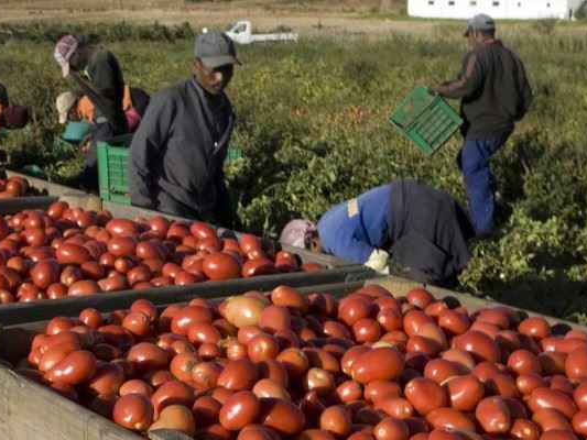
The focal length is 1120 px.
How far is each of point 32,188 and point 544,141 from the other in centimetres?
574

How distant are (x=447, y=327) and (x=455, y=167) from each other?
673 cm

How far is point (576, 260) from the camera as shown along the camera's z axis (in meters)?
7.96

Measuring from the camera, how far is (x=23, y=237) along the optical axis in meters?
4.65

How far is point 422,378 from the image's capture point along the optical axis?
2.77 m

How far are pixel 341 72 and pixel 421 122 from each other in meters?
12.5

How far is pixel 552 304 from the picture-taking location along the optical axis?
6716mm

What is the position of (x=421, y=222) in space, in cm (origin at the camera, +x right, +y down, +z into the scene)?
(60, 1, 527)

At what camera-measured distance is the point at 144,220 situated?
507 centimetres

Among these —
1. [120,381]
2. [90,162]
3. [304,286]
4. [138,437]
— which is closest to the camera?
[138,437]

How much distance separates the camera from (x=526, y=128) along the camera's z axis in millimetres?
12342

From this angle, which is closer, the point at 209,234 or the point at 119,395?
the point at 119,395

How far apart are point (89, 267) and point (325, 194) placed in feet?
17.5

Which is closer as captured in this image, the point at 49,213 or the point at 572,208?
the point at 49,213

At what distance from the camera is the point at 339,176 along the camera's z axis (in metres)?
9.41

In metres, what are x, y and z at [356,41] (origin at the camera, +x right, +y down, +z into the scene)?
(1.88, -5.36, 33.68)

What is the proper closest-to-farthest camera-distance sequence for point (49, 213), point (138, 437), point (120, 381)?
point (138, 437)
point (120, 381)
point (49, 213)

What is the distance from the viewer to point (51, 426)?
2600mm

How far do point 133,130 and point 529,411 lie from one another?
6907 millimetres

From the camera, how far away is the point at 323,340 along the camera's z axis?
125 inches

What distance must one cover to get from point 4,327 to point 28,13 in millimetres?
78492

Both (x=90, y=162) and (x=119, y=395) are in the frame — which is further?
(x=90, y=162)

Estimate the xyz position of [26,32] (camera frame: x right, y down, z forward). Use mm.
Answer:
(-9627, -6783, 40692)
